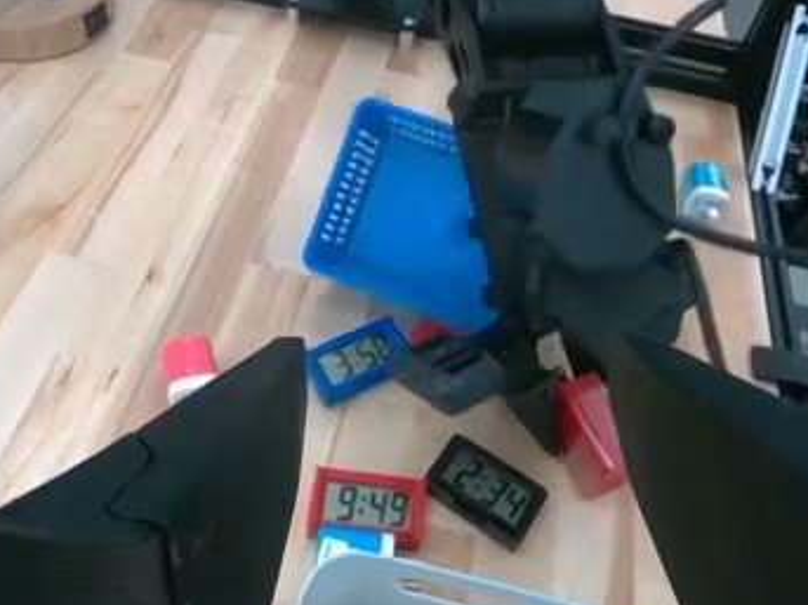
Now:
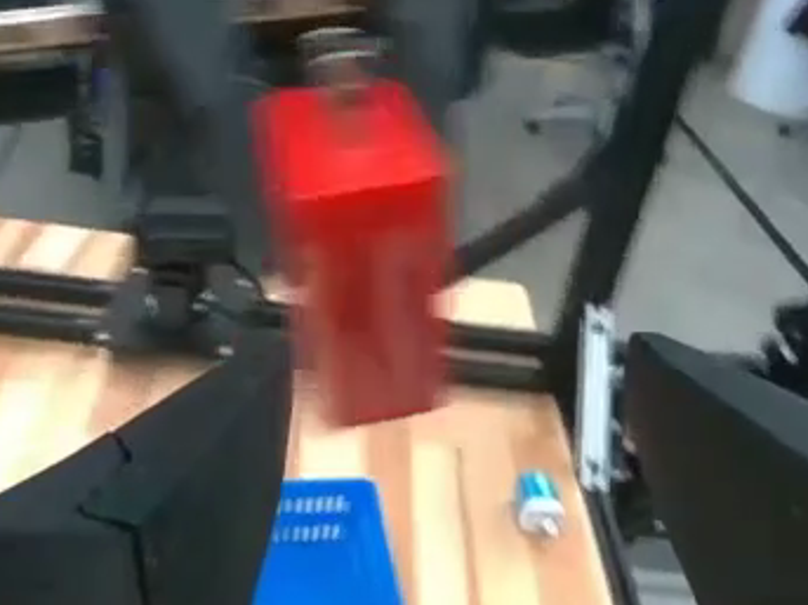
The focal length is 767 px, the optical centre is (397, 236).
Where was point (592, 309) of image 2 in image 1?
[801, 11]
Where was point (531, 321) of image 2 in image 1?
[721, 30]
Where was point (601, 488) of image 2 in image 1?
[772, 193]
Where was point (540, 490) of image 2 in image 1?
[710, 180]
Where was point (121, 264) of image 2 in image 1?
out of view
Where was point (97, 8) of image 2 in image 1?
out of view
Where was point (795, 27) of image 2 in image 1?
out of view
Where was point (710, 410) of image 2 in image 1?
on the gripper
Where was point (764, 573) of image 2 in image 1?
on the gripper
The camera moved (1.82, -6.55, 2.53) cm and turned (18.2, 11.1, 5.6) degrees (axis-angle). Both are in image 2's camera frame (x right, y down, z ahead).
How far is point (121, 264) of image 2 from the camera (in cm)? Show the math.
In image 1: out of view, so can't triangulate
Depth ≈ 79.8 cm
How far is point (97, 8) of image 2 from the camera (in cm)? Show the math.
In image 1: out of view, so can't triangulate
Depth ≈ 16.9 cm
